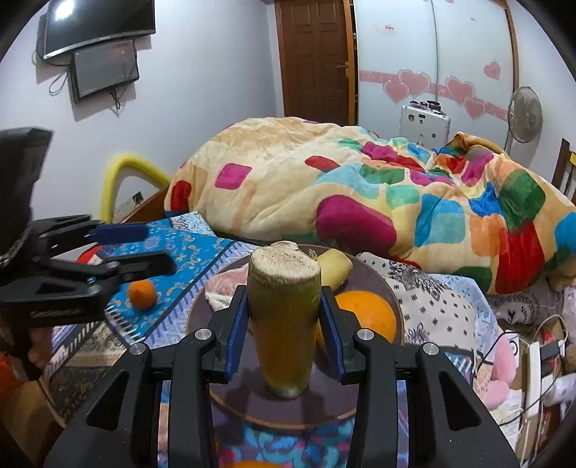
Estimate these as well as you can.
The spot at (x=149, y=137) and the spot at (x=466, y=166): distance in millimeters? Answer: 1621
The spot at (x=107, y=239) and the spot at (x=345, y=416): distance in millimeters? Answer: 233
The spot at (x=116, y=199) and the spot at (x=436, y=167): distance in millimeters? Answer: 1588
